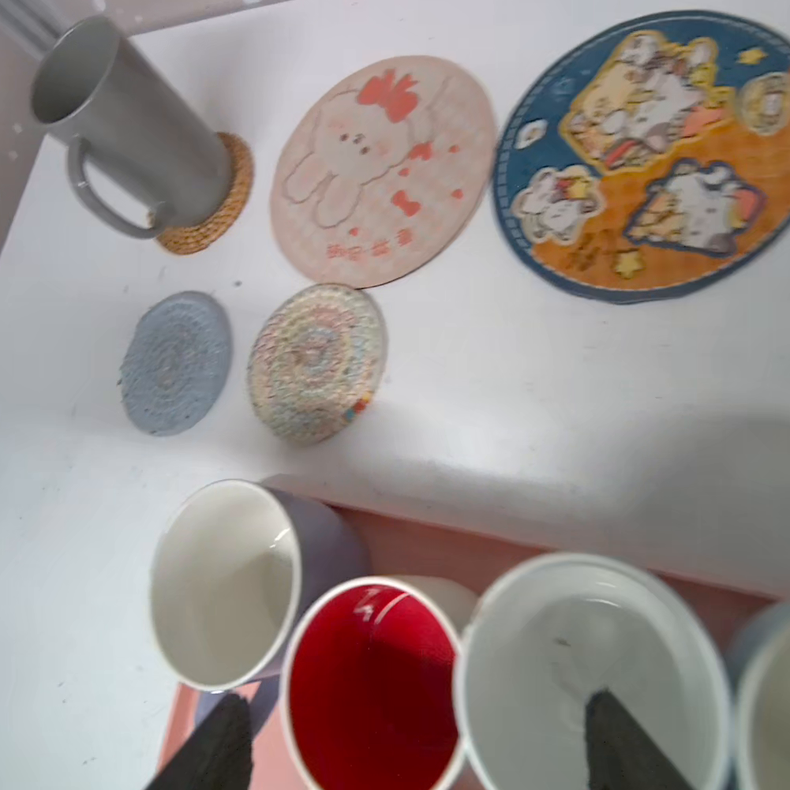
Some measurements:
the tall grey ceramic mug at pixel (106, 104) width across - 9.4 centimetres.
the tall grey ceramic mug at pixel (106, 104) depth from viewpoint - 33.7 centimetres.
